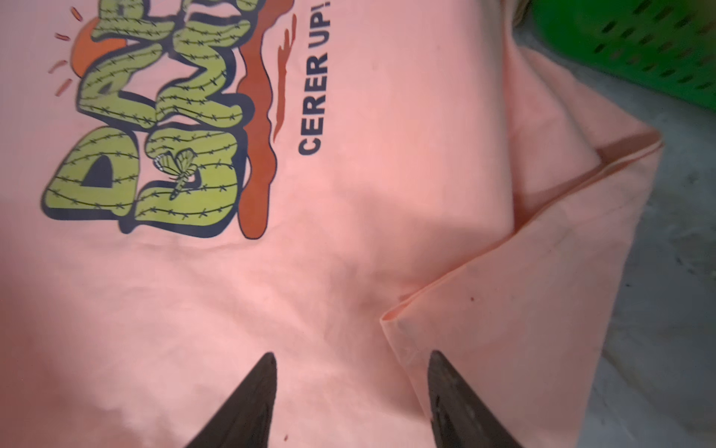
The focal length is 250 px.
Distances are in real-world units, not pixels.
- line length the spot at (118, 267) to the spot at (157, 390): 3.0 inches
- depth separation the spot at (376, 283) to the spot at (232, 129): 1.2 inches
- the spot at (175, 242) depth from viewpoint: 6.2 inches
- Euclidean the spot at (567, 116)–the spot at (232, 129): 7.7 inches
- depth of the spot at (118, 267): 6.4 inches
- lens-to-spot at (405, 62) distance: 5.8 inches
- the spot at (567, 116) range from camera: 5.2 inches
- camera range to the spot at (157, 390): 5.6 inches
